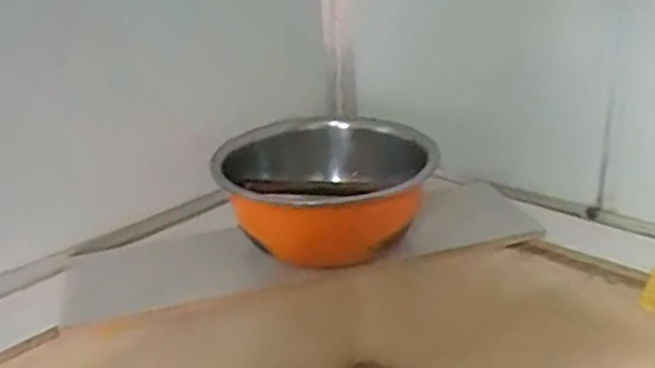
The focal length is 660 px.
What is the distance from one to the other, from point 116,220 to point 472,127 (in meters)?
0.451

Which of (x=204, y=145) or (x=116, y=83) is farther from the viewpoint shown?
(x=204, y=145)

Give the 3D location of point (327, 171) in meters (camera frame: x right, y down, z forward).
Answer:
(0.000, -0.012, 0.621)

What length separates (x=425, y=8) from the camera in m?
0.769

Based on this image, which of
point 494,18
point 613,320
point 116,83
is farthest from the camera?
point 494,18

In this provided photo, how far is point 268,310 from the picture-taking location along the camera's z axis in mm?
596

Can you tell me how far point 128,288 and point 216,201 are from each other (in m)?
0.121

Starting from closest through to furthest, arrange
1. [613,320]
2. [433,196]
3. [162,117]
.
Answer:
1. [613,320]
2. [162,117]
3. [433,196]

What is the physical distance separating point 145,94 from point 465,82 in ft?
1.363

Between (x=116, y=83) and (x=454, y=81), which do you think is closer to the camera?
(x=116, y=83)

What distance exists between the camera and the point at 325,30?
75.2 cm

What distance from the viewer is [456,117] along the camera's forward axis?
83.1cm

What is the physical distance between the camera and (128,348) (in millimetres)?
514

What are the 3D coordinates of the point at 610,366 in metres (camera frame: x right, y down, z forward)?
(0.237, 0.154, 0.557)

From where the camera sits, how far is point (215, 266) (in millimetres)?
684

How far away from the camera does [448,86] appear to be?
81.2 centimetres

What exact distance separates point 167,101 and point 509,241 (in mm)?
327

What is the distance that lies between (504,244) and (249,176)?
0.231 meters

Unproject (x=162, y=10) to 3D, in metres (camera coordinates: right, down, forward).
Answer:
(-0.123, -0.129, 0.491)

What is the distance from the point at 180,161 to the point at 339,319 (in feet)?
0.751

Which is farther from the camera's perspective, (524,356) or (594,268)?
(524,356)

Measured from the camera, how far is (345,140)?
24.03 inches

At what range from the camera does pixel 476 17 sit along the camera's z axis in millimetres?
786
